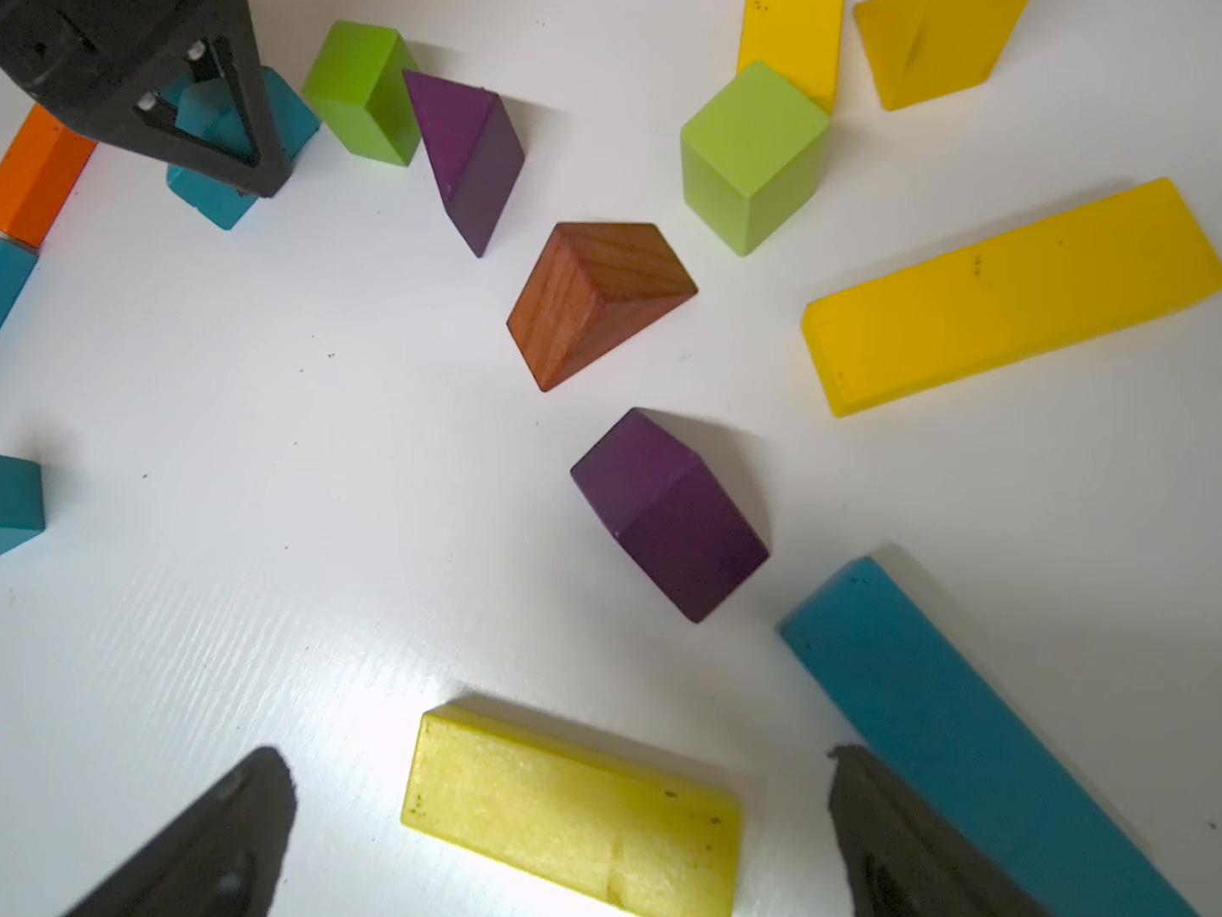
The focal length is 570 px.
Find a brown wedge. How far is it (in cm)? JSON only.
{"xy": [596, 303], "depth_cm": 16.2}
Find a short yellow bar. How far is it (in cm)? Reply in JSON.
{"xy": [573, 828], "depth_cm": 15.0}
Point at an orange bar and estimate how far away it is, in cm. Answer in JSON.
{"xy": [34, 179], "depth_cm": 26.0}
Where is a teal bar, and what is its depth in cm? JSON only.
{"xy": [983, 752], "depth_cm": 13.2}
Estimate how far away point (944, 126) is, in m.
0.178
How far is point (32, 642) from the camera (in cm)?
22.0
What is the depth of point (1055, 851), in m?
0.127
